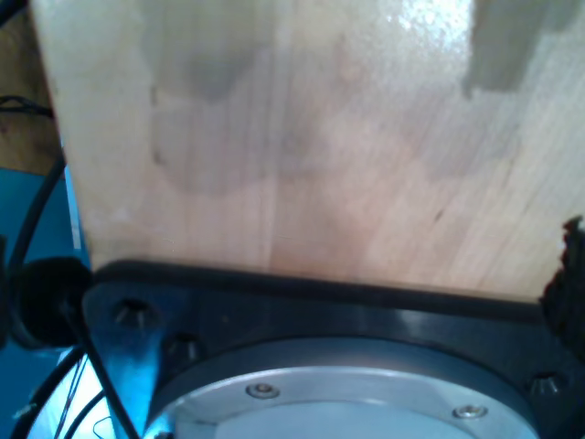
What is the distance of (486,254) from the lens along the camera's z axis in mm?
130

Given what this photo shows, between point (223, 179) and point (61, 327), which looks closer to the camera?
point (223, 179)

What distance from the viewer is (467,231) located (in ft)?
0.410

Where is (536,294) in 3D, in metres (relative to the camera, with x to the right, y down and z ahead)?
(0.061, 0.017, 0.138)

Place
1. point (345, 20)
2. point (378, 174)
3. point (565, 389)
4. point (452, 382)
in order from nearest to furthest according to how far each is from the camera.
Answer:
point (345, 20) → point (378, 174) → point (452, 382) → point (565, 389)

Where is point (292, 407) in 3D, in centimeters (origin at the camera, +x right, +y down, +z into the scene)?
(0.0, 4.6, 14.1)

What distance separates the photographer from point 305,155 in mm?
113

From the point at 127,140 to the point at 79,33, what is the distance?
0.073 feet

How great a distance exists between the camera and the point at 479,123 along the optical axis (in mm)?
106

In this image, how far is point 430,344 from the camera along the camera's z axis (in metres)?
0.142

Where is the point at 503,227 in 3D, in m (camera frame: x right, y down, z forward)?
(0.047, 0.001, 0.123)

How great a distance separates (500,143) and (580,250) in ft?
0.114

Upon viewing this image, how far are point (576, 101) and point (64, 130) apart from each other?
98mm

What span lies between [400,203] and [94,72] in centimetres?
6.6

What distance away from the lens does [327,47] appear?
97mm

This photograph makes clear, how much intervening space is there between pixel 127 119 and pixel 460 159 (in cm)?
6.6

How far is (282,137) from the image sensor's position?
0.110 m

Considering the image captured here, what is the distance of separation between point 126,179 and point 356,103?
52 millimetres

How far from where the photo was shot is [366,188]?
0.387ft

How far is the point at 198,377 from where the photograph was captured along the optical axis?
14.1 centimetres

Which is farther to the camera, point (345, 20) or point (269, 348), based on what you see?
point (269, 348)

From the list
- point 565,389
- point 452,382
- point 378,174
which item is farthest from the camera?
point 565,389

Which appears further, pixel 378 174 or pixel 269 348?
pixel 269 348
